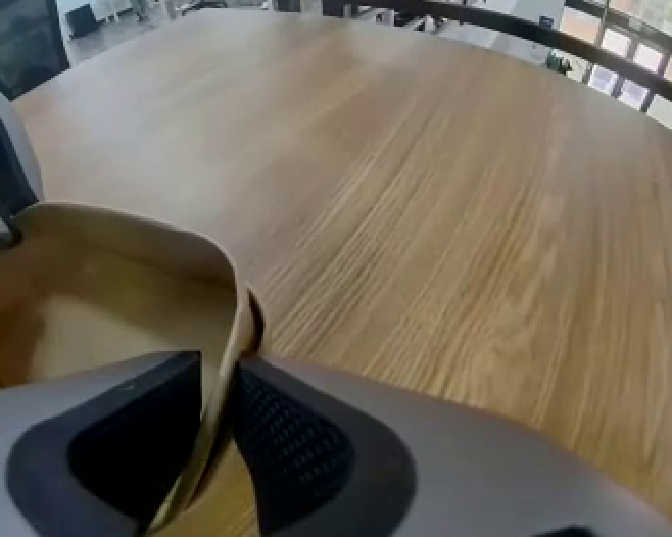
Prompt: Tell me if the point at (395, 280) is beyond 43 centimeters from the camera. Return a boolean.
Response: false

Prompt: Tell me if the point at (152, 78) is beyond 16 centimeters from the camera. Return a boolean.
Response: true

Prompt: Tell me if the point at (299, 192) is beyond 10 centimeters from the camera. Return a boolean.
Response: true

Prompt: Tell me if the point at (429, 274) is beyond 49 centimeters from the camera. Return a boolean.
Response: false

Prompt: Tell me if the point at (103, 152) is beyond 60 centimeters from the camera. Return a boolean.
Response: false

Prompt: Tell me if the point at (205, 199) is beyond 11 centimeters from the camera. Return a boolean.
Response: true

